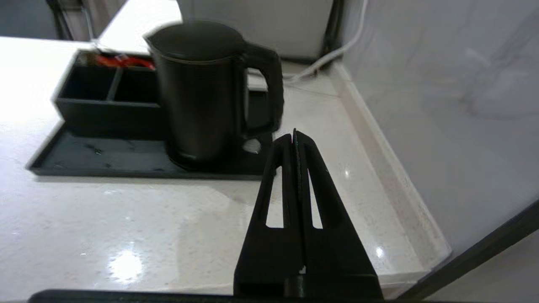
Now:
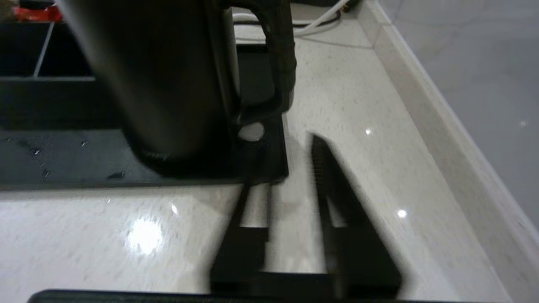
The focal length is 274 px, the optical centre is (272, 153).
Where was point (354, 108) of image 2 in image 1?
[323, 136]
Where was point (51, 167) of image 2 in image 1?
[109, 162]
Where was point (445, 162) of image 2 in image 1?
[382, 173]
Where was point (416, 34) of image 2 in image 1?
[366, 89]
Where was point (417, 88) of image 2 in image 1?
[365, 124]
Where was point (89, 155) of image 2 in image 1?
[136, 156]
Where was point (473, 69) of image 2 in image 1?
[396, 112]
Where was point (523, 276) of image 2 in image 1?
[421, 238]
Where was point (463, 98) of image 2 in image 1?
[392, 131]
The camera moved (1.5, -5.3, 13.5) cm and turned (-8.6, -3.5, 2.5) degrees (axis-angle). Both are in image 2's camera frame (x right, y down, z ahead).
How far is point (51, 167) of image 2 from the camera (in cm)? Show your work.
Same point in image 1: (109, 162)
Lens distortion: small
With the camera's turn undone = (109, 162) rotated by (8.6, 3.5, -2.5) degrees = (130, 128)
Disparity in x = 130 - 51 = 79 px
Pixels from centre = 130 - 272 = -142 px
Depth = (focal length * move right - pixels from centre * move ahead) / disparity = (274 * 1.5 - (-142) * 13.5) / 79 = (411 - (-1917)) / 79 = 2328 / 79 = 29.5 cm
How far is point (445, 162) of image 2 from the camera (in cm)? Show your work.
Same point in image 1: (382, 173)
Lens distortion: small
With the camera's turn undone = (382, 173) rotated by (8.6, 3.5, -2.5) degrees = (402, 126)
Disparity in x = 402 - 445 = -43 px
Pixels from centre = 402 - 272 = 130 px
Depth = (focal length * move right - pixels from centre * move ahead) / disparity = (274 * 1.5 - 130 * 13.5) / (-43) = (411 - 1755) / (-43) = -1344 / (-43) = 31.3 cm
